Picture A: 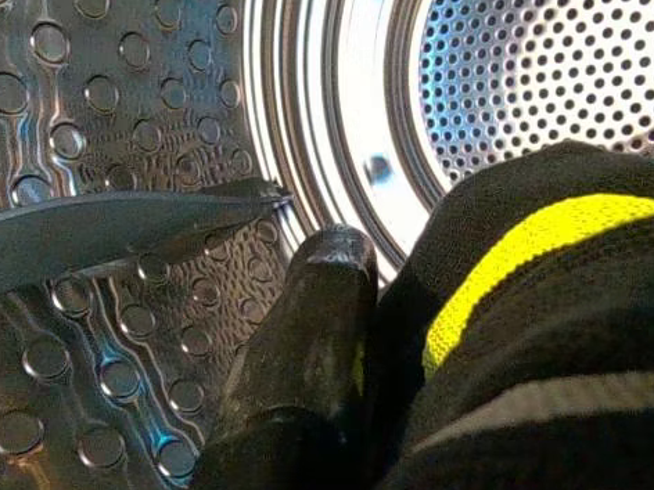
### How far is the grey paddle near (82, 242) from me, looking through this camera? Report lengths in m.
0.303 meters

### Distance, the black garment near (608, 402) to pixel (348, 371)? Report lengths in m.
0.028 meters

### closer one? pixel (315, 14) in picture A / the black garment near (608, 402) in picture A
The black garment near (608, 402) in picture A

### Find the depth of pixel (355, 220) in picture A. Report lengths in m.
0.507 meters

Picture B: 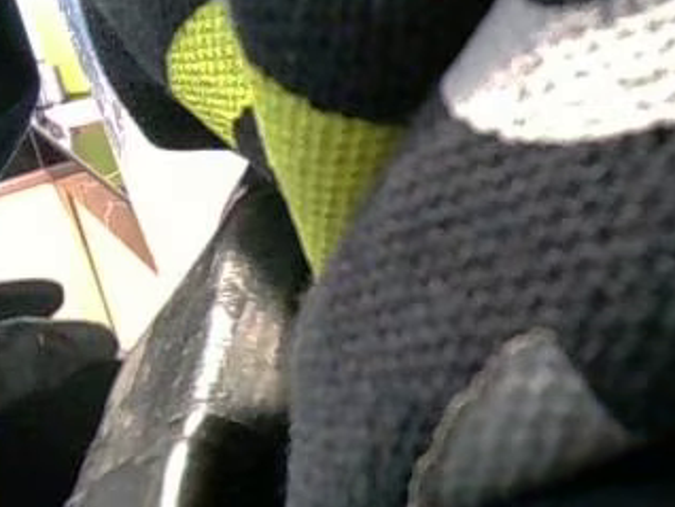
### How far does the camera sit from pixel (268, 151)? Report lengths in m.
0.063 meters

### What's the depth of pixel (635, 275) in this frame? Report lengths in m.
0.052 meters

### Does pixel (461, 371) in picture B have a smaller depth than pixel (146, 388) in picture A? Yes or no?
Yes

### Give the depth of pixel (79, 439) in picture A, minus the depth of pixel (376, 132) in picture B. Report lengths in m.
0.239 meters

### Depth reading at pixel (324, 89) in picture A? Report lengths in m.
0.499 meters

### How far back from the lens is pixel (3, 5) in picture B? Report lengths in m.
0.398 meters

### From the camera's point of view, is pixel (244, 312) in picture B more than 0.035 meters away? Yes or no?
Yes

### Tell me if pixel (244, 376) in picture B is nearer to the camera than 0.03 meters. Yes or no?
No

